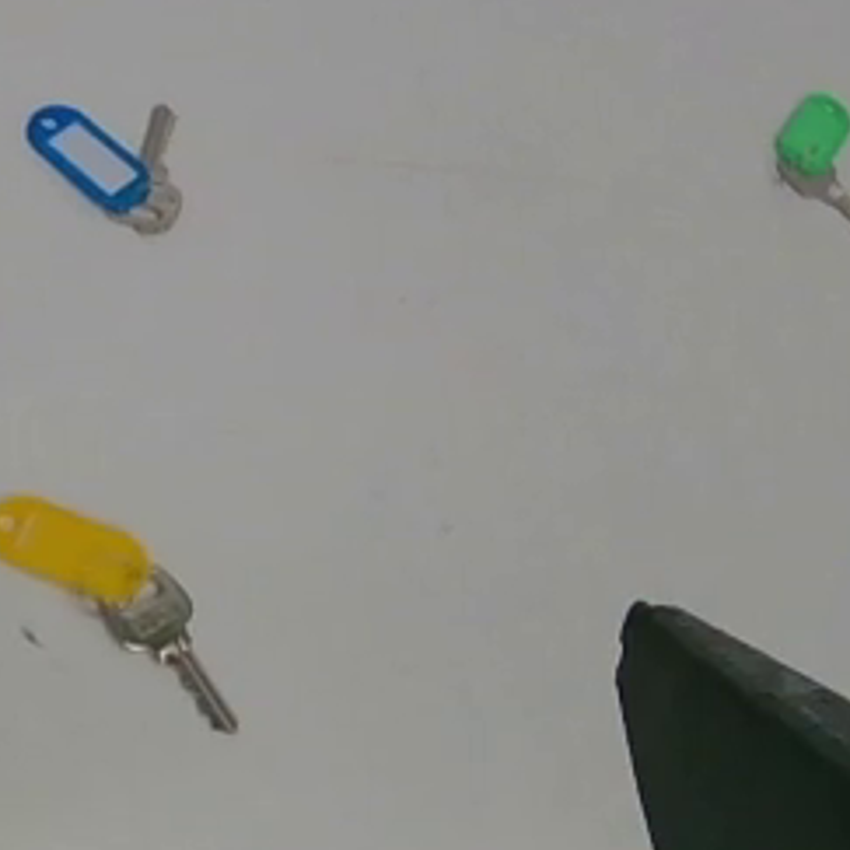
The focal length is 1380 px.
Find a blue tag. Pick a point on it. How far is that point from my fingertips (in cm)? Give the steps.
Where the fingertips would meet: at (209, 635), depth ~ 14.9 cm
Blue tag: at (64, 138), depth ~ 45.3 cm
Forward = object depth - fingertip depth = 45.3 - 14.9 = 30.4 cm
Right of the fingertips ~ -5.1 cm
Down from the fingertips ~ -12.9 cm
Total distance = sqrt(forward**2 + right**2 + down**2) = sqrt(30.4**2 + (-5.1)**2 + (-12.9)**2) = 33.4 cm
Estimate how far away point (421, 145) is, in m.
0.494
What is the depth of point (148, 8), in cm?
49.0
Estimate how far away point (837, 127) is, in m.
0.542
